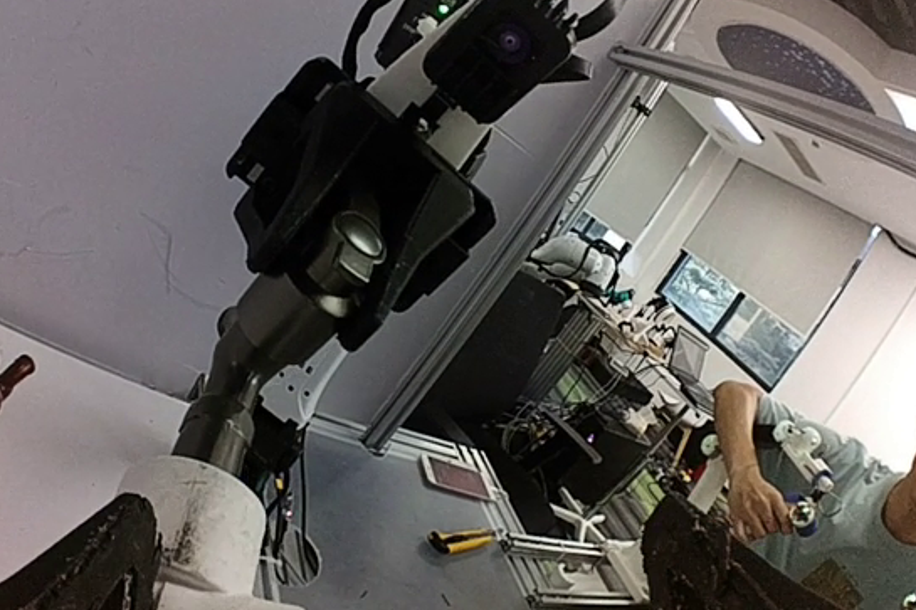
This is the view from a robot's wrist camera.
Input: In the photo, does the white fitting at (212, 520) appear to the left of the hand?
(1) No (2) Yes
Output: 2
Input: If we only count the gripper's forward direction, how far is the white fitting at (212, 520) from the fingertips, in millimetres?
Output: 12 millimetres
